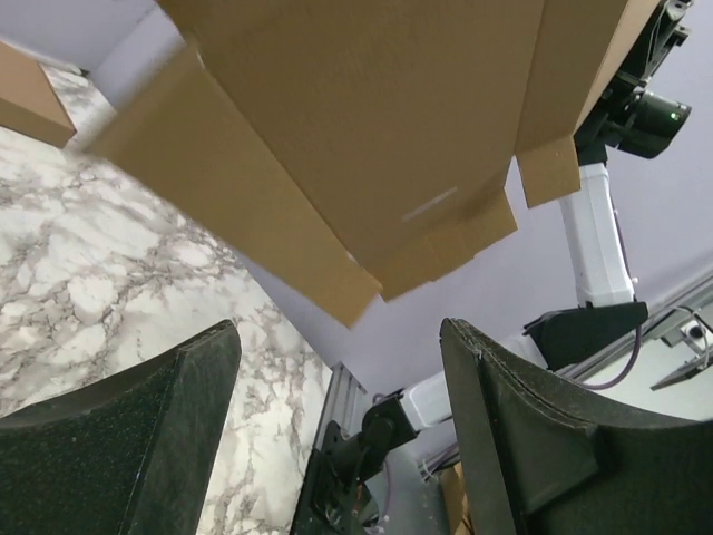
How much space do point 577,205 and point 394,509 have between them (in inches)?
21.63

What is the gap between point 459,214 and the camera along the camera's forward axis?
0.439 meters

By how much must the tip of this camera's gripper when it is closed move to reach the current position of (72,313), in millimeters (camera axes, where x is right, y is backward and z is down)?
(-269, -266, 20)

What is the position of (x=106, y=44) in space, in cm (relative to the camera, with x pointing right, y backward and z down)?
(-46.1, -78.3, -41.6)

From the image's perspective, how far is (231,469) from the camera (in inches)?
18.26

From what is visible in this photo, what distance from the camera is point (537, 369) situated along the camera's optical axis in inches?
3.80

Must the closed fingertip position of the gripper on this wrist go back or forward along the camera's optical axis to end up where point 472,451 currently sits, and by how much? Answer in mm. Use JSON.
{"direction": "back", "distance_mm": 39}

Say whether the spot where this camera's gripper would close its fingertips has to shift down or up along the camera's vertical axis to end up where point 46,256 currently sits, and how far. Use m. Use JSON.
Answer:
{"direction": "up", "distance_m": 0.035}

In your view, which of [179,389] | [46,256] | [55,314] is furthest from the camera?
[46,256]

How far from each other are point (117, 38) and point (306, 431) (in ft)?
2.531

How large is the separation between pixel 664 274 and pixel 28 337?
98.6cm

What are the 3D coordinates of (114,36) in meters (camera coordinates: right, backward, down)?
(-0.445, -0.780, -0.428)

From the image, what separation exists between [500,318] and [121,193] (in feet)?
2.340

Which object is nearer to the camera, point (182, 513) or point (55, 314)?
point (182, 513)

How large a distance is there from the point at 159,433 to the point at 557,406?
76mm

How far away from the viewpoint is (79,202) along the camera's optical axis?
532 millimetres

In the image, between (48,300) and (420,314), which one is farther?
(420,314)

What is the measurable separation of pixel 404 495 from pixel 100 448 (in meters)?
0.817

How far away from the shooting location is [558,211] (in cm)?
83.8

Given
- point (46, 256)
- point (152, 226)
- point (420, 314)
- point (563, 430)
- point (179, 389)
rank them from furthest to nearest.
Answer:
point (420, 314), point (152, 226), point (46, 256), point (179, 389), point (563, 430)

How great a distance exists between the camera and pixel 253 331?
2.314 feet

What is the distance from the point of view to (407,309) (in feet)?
2.921

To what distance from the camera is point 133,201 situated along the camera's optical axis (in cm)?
64.0

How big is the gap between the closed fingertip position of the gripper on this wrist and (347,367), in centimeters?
79.6

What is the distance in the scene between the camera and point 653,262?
0.831 metres

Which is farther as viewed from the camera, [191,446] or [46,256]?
[46,256]

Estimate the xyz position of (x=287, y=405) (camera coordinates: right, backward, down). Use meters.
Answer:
(-0.108, -0.651, 0.196)
